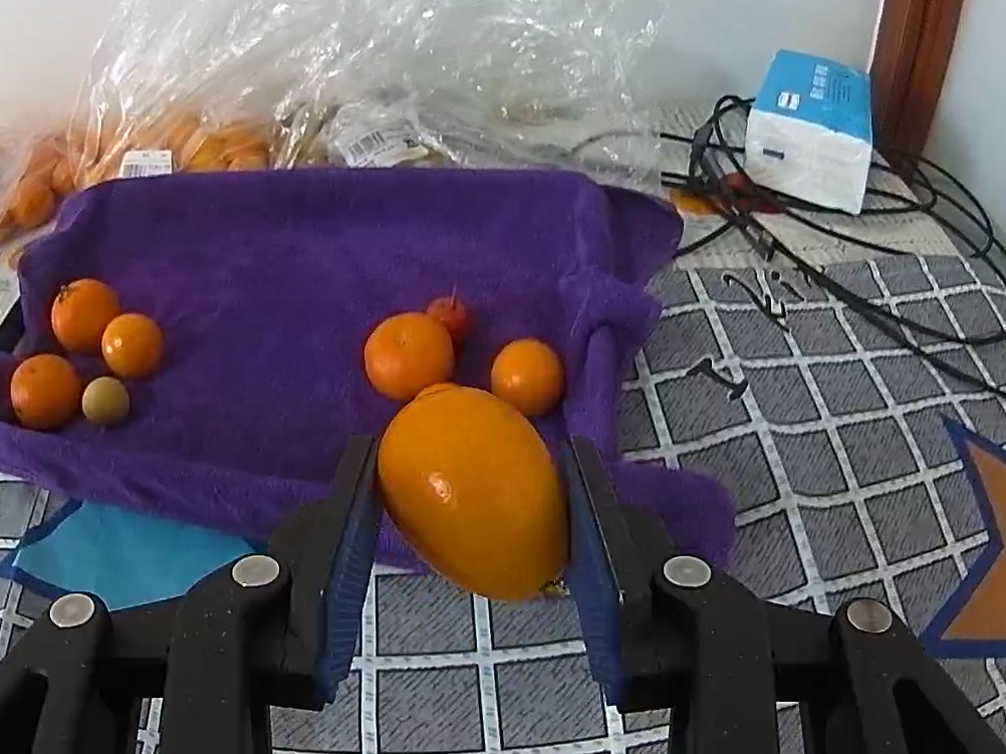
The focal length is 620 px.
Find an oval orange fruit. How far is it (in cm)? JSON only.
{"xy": [472, 490], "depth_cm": 9.9}
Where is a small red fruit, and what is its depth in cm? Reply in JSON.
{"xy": [456, 317], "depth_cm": 28.7}
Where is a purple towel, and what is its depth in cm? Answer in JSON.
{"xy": [266, 277], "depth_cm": 33.9}
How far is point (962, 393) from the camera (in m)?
0.251
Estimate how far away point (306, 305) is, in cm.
32.1
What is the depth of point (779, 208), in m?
0.367
